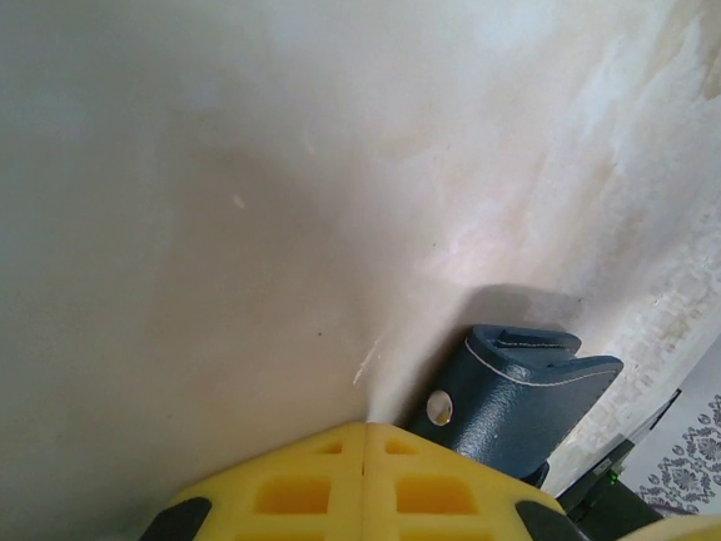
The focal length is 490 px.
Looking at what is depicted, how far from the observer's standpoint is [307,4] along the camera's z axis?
4.2cm

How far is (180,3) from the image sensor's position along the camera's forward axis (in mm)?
36

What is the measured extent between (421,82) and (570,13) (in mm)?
28

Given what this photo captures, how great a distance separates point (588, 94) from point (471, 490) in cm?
6.5

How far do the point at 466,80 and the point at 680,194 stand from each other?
12.3 centimetres

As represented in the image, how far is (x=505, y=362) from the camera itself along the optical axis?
9.2 centimetres

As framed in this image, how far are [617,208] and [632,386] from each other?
0.827 feet

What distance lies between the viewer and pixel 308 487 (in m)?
0.07

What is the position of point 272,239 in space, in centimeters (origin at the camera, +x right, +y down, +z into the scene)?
(-1.0, -0.3, 5.4)

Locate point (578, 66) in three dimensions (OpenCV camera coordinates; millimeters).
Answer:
(33, -31, 75)

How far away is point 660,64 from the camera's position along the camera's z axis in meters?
0.09

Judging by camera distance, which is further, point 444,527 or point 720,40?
point 720,40

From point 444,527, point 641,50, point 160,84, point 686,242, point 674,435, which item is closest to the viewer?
point 160,84

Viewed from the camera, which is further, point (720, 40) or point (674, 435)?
point (674, 435)

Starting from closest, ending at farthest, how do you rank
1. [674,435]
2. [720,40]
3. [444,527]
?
1. [444,527]
2. [720,40]
3. [674,435]

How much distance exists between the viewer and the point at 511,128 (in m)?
0.07

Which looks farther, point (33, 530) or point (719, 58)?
point (719, 58)

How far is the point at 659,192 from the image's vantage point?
134 mm

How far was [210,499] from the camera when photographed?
0.06 m

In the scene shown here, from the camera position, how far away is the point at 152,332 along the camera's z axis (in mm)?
50

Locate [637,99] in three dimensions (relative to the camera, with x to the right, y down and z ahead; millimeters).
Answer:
(54, -33, 94)

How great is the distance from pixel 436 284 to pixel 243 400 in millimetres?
36
